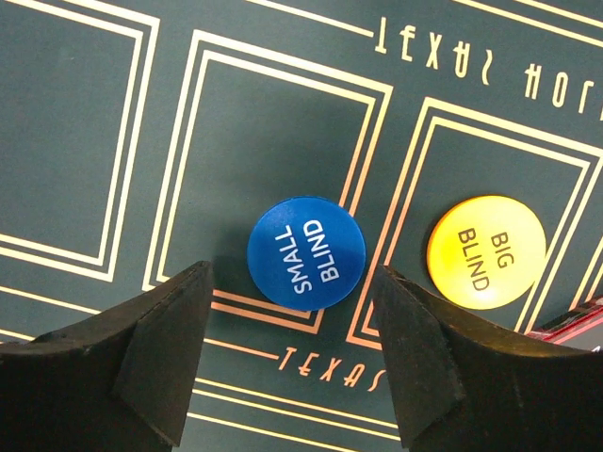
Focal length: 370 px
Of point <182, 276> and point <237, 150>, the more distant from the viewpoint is point <237, 150>.
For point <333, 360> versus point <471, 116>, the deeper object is point <333, 360>.
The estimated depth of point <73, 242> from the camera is 6.1 inches.
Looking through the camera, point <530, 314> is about 6.4 inches away.
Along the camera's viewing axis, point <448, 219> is 5.9 inches out.
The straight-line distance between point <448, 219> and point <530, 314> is 2.4 inches.
